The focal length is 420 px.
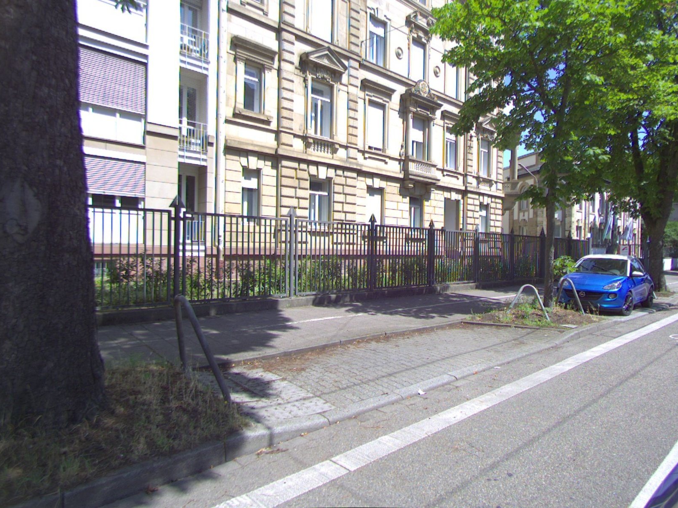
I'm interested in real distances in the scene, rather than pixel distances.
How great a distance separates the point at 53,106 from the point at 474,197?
77.7ft

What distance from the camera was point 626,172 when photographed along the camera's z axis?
17.4 meters

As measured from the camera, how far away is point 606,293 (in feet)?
33.1

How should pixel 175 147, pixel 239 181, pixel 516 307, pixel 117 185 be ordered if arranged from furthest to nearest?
pixel 239 181
pixel 175 147
pixel 117 185
pixel 516 307

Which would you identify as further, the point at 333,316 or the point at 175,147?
the point at 175,147

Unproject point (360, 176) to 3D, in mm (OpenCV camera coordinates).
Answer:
(990, -3343, 18759)

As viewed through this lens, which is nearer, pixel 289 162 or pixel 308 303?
pixel 308 303

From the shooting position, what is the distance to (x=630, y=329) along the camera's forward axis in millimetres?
8265

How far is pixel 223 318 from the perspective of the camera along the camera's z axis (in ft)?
26.2

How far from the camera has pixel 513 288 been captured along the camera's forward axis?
1465 centimetres

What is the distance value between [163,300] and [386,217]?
13.1 meters

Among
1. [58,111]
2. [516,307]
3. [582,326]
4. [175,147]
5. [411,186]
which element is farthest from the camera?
[411,186]

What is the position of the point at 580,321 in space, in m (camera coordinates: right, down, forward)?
(4.97, 1.35, 8.44)

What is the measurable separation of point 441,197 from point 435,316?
1479 cm

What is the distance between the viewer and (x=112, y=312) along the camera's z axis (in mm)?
7254

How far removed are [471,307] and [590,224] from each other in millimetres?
32575

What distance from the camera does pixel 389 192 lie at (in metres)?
20.0

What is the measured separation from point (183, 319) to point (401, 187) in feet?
48.2

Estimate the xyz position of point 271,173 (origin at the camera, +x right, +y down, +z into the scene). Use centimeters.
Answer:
(-253, -292, 1593)

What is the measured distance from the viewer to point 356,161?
1834 centimetres

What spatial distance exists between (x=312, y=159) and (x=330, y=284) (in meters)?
7.49

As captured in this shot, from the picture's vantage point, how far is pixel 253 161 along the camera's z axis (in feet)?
50.6
